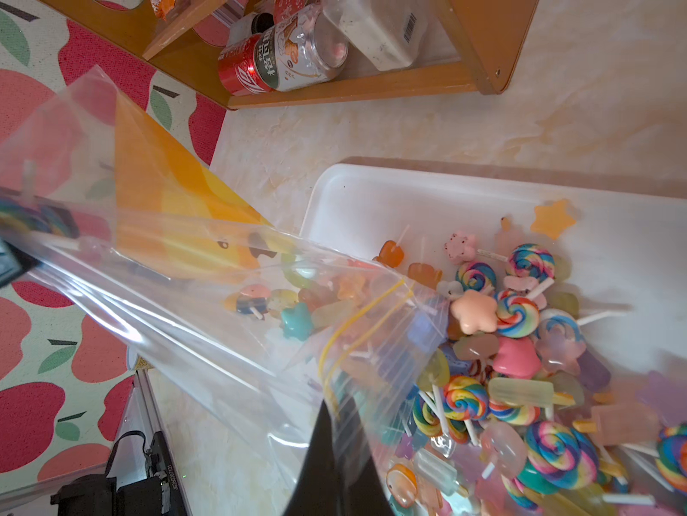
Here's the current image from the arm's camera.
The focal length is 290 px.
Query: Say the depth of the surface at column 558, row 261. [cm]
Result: Depth: 17.5 centimeters.
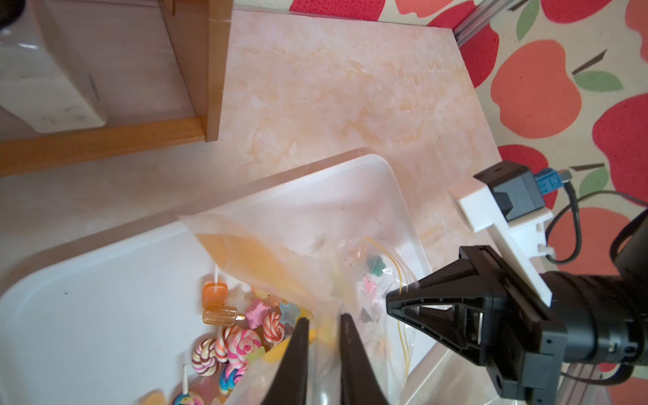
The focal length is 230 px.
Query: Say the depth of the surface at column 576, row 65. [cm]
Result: Depth: 42.5 centimeters.
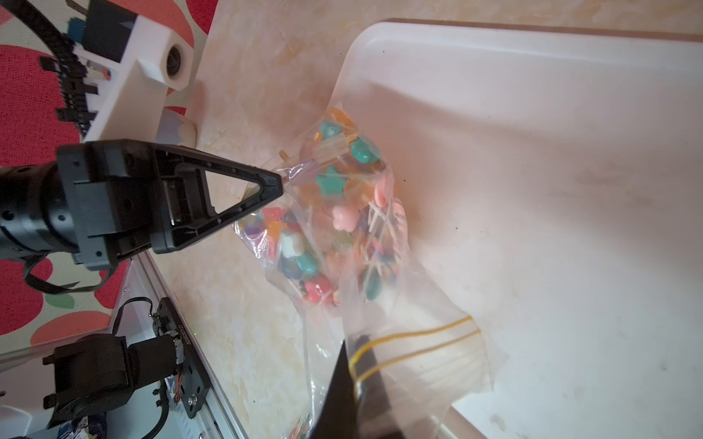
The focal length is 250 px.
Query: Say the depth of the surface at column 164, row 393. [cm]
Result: Depth: 44.3 centimeters.
